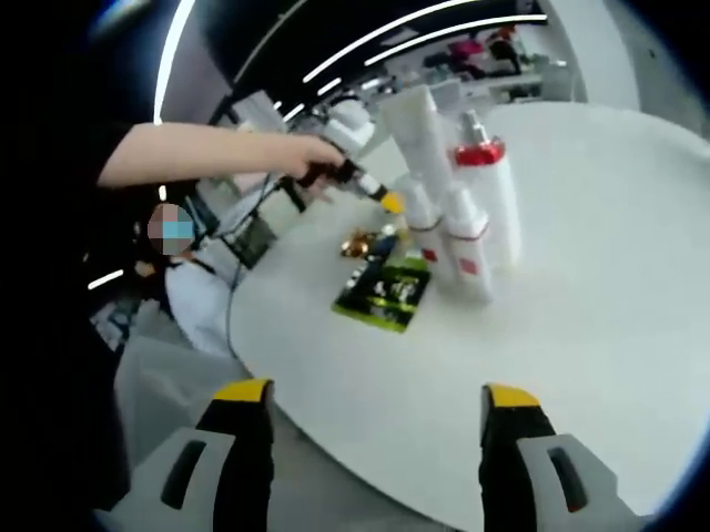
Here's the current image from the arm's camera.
Seen from the camera, the green sachet at [386, 294] lies at a depth of 27.2 centimetres.
Seen from the camera, pixel [313, 389] lies at a depth of 23.0 centimetres.
Seen from the camera, pixel [304, 270] lies at a depth of 42.1 centimetres.
Seen from the camera, pixel [392, 221] lies at a depth of 38.6 centimetres.
